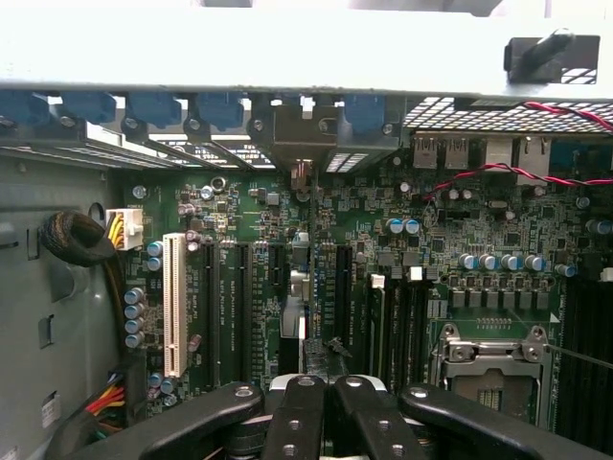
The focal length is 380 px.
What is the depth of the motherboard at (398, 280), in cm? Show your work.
Actual span ≈ 27.3 cm
Edges: (126, 272), (565, 285)
Span in pixels = sqrt((565 - 126)^2 + (285 - 272)^2) = 439 px
Depth = focal length * actual span / span in pixels = 380 * 27.3 / 439 = 23.6 cm
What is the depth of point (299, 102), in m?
0.12
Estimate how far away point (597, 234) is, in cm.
23.0
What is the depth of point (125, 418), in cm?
21.6
